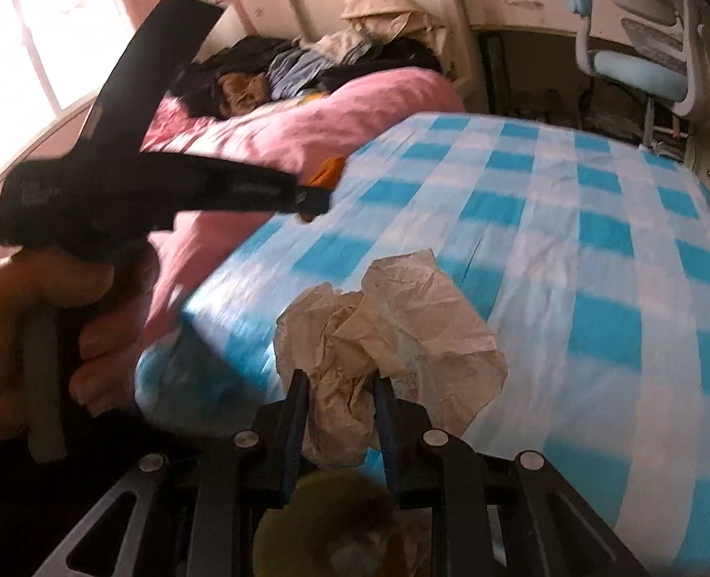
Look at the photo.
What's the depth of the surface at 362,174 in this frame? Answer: 14.4 in.
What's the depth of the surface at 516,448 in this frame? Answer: 5.0 in.
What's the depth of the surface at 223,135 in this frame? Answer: 23.9 in.
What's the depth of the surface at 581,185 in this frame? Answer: 10.2 in.
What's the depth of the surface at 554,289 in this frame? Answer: 7.4 in.
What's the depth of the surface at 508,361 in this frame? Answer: 6.4 in.
